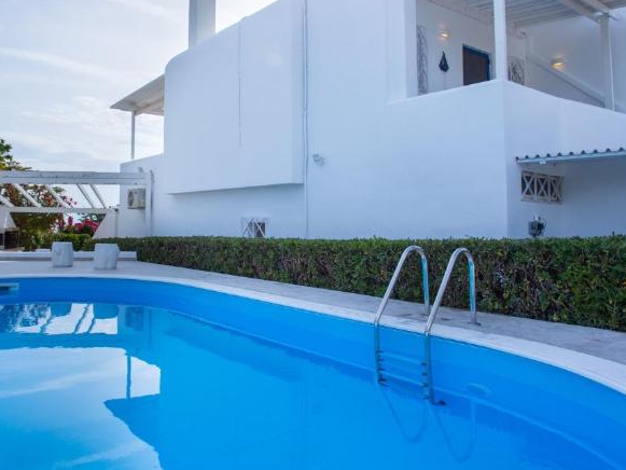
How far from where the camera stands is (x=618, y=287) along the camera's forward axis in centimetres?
632

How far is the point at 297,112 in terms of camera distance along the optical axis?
12.1 meters

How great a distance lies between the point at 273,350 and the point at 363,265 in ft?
6.99

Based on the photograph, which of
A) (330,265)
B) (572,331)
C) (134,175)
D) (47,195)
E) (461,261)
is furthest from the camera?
(47,195)

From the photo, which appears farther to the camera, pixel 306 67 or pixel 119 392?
pixel 306 67

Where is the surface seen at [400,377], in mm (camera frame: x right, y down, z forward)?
(825, 1392, 5886)

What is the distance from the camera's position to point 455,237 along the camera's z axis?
9.30 meters

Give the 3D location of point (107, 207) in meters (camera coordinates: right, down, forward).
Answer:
(-6.70, -0.88, 17.69)

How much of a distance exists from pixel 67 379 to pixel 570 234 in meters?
8.11

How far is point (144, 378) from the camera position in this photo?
576 centimetres

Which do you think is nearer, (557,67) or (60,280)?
(60,280)

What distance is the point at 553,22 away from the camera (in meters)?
13.4

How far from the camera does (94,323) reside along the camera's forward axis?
8.58 meters

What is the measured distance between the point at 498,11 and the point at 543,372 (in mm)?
6186

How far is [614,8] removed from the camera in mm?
11959

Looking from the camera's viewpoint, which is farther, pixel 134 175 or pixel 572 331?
pixel 134 175

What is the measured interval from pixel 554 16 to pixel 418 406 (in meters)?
10.5

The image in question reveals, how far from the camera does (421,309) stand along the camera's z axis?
7.22 meters

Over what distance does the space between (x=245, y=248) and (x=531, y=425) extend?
7.41 metres

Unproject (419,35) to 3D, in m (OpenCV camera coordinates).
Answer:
(2.12, -4.06, 11.58)

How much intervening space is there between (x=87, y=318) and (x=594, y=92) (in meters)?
11.4

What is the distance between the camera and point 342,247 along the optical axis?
9.00m

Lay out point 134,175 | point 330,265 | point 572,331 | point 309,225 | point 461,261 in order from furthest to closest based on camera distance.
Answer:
point 134,175, point 309,225, point 330,265, point 461,261, point 572,331
